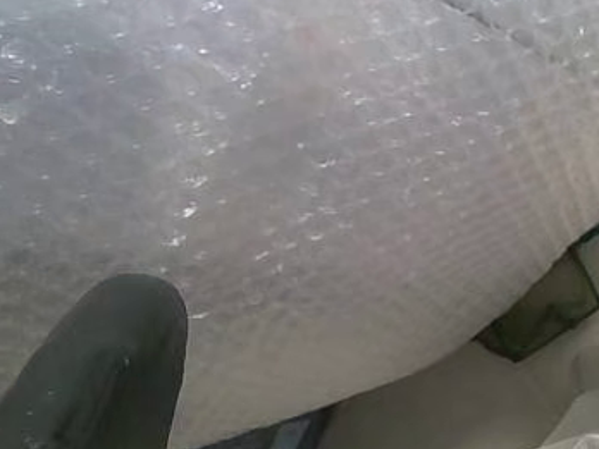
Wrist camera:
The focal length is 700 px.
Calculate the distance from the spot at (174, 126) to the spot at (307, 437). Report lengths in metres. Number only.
0.320

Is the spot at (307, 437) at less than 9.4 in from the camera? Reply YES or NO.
NO

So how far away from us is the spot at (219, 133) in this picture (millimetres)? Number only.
159

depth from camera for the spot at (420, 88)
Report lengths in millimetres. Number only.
180

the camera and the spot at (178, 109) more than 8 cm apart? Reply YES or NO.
YES

